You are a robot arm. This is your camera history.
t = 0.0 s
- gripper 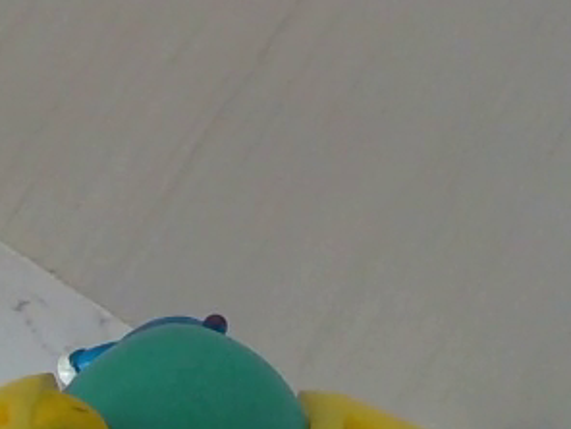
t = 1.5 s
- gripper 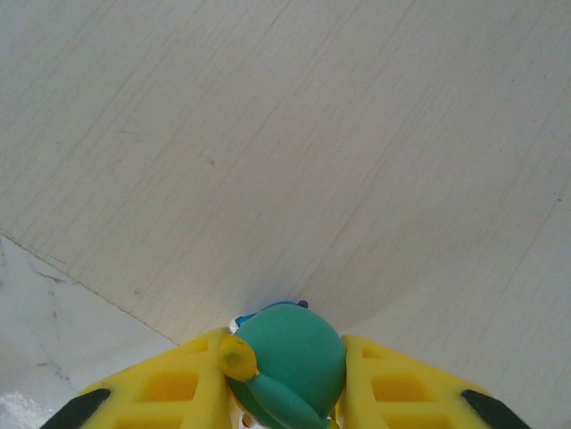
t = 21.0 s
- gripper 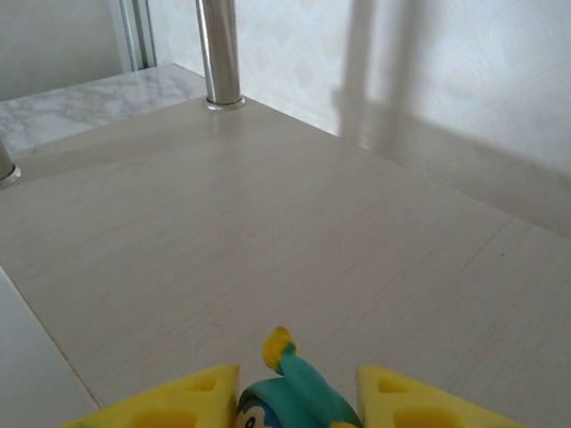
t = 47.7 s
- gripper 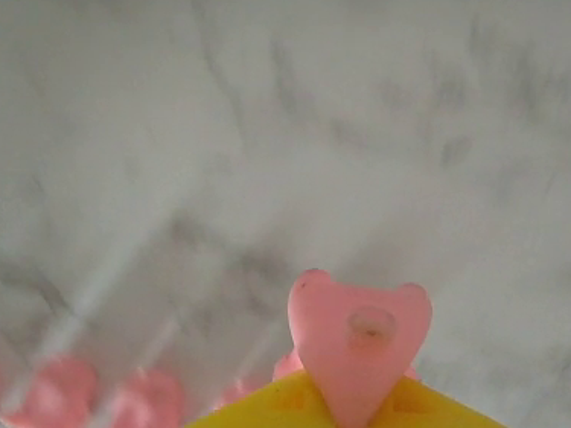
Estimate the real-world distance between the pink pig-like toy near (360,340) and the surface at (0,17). 13.3 inches
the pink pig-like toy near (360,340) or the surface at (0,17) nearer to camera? The pink pig-like toy near (360,340)
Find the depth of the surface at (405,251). 11.7 inches
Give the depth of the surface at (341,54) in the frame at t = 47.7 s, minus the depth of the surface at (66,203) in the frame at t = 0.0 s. 7.0 inches
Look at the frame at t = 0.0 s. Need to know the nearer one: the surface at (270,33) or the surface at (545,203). The surface at (270,33)
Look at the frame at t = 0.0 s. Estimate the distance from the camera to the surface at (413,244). 6.1 inches
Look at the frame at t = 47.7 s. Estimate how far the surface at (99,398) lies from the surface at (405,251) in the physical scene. 6.9 inches
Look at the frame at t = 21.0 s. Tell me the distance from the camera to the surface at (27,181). 8.9 inches
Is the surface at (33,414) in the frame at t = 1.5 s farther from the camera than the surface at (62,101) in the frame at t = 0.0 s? Yes
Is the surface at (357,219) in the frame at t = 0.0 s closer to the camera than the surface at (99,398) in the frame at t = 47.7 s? Yes
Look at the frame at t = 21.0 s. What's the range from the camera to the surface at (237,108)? 12.3 inches
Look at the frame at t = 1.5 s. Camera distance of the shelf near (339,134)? 4.7 inches
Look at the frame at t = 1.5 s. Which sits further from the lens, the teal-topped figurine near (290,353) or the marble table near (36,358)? The marble table
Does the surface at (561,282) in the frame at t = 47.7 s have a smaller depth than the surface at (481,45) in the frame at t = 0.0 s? No
